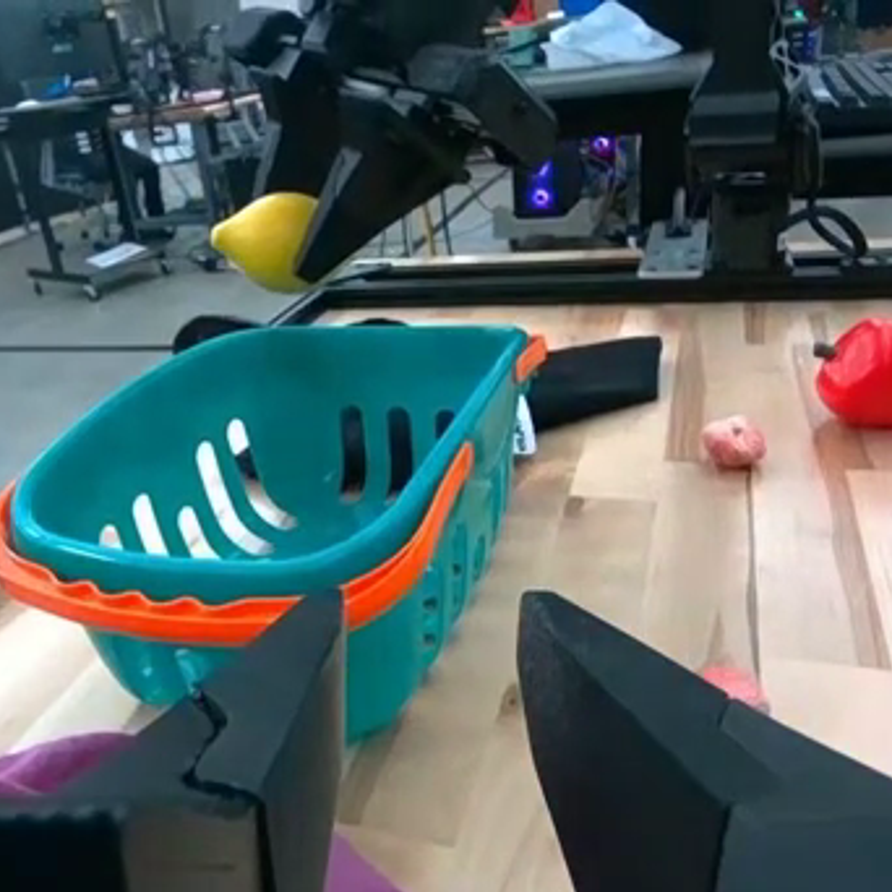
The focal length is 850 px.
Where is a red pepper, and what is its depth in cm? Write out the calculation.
Pixel: (885, 376)
Opposite edges: (878, 318), (886, 425)
Size in pixels = sqrt((886 - 878)^2 + (425 - 318)^2) = 107 px
Real size: about 5.8 cm
Depth = focal length * real size / size in pixels = 850 * 5.8 / 107 = 46.1 cm
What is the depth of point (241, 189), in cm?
455.2
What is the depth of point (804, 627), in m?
0.329
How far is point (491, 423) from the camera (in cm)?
31.1
